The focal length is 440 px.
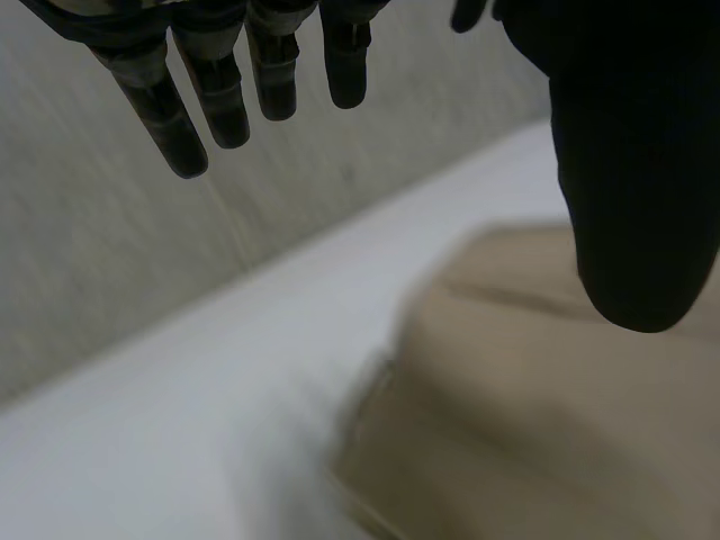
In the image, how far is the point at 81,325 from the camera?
58.1cm

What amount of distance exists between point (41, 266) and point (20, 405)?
180mm

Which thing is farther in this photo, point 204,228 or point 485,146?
point 485,146

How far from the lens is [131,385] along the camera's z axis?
478 millimetres

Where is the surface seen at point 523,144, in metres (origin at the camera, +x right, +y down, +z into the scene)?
(0.299, -0.238, 0.808)

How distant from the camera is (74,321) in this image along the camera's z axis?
1.888 ft

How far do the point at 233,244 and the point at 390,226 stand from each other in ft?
0.774

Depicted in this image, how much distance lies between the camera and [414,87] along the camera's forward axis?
763mm

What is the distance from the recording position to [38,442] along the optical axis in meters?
0.432

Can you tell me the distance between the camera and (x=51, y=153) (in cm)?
53.6

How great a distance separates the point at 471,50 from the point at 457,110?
0.373 feet

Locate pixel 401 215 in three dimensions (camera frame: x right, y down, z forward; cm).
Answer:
(6.2, -9.0, 68.5)

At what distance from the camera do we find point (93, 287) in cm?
58.0

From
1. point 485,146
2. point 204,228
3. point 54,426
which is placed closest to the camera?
point 54,426

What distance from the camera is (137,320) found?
2.009ft

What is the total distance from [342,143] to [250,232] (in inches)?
8.19

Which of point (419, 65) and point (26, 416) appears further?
point (419, 65)
